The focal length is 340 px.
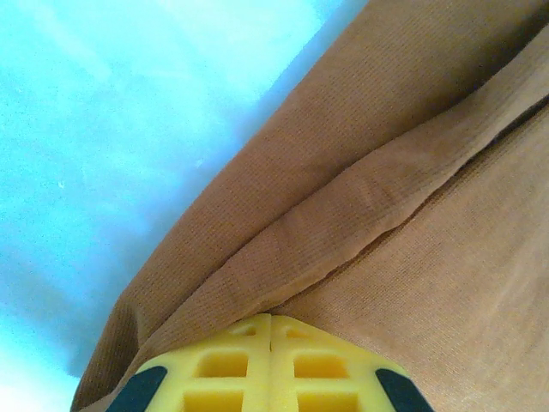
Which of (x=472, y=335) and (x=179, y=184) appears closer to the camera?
(x=179, y=184)

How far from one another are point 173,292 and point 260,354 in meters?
0.03

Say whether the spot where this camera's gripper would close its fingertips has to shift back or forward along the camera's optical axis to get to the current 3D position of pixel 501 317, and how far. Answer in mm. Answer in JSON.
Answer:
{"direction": "forward", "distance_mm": 22}

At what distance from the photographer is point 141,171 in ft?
0.27

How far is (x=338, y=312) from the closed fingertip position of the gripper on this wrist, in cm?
1.9

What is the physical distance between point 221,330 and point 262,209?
30 mm

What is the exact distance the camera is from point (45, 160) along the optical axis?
2.89 inches

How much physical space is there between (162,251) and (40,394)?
5.0cm

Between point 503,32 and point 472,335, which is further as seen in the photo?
point 472,335

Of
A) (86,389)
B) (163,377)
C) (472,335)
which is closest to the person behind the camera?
(163,377)

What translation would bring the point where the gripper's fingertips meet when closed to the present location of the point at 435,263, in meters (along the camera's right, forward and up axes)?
(0.048, 0.005, 0.018)

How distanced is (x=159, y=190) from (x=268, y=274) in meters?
0.03

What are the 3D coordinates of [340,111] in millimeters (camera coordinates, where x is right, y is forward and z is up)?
(17, 80, 23)

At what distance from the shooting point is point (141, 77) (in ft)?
0.25

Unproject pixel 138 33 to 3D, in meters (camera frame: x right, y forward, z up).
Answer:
(-0.029, 0.074, 0.039)

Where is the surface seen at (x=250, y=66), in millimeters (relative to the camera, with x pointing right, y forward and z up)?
(-4, 83, 35)

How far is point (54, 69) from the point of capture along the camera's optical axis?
0.230 ft

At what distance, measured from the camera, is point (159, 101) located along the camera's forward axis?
7.8 centimetres

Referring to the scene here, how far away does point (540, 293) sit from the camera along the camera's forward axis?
118 mm

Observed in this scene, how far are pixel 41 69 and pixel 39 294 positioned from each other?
0.05 meters

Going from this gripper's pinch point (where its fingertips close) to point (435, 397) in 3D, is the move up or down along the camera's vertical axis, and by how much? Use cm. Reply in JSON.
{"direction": "down", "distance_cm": 3.2}

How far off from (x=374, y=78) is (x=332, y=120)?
0.046 feet

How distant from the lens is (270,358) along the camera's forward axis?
0.07 metres

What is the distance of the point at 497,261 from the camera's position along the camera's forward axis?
0.11 m

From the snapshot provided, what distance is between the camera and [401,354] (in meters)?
0.11

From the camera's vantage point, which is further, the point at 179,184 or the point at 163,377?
the point at 179,184

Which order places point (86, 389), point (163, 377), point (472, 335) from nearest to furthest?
point (163, 377)
point (86, 389)
point (472, 335)
